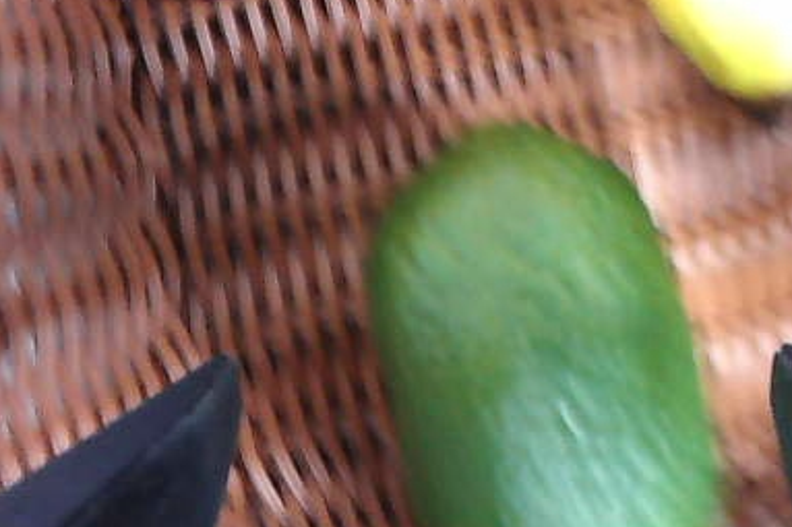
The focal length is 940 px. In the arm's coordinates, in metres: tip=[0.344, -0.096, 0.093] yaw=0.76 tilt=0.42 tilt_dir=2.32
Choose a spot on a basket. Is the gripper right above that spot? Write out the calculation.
Basket: at (106, 187)
Going straight down, the gripper lands at: (516, 363)
Offset right in the picture ≈ -0.075 m
Offset up in the picture ≈ 0.027 m
Picture right, in the arm's axes = (cos(yaw), sin(yaw)) = (cos(0.76), sin(0.76)) = (0.725, 0.689)
Picture up, in the arm's axes = (-sin(yaw), cos(yaw)) = (-0.689, 0.725)
Move = offset right × picture right + offset up × picture up = -0.075 × (0.725, 0.689) + 0.027 × (-0.689, 0.725) = (-0.073, -0.032) m
Goal = tip + move = (0.344, -0.096) + (-0.073, -0.032) = (0.271, -0.128) m
Distance to move = √((-0.073)² + (-0.032)²) = 0.080 m
Lined up (within 0.02 m)? 0.080 ≥ 0.02, so no
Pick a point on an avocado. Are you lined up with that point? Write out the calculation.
Avocado: at (532, 335)
Going straight down, the gripper lands at: (516, 363)
Offset right in the picture ≈ 0.002 m
Offset up in the picture ≈ 0.004 m
Picture right, in the arm's axes = (cos(yaw), sin(yaw)) = (cos(0.76), sin(0.76)) = (0.725, 0.689)
Picture up, in the arm's axes = (-sin(yaw), cos(yaw)) = (-0.689, 0.725)
Move = offset right × picture right + offset up × picture up = 0.002 × (0.725, 0.689) + 0.004 × (-0.689, 0.725) = (-0.001, 0.004) m
Goal = tip + move = (0.344, -0.096) + (-0.001, 0.004) = (0.343, -0.092) m
Distance to move = √((-0.001)² + 0.004²) = 0.004 m
Lined up (within 0.02 m)? 0.004 < 0.02, so yes
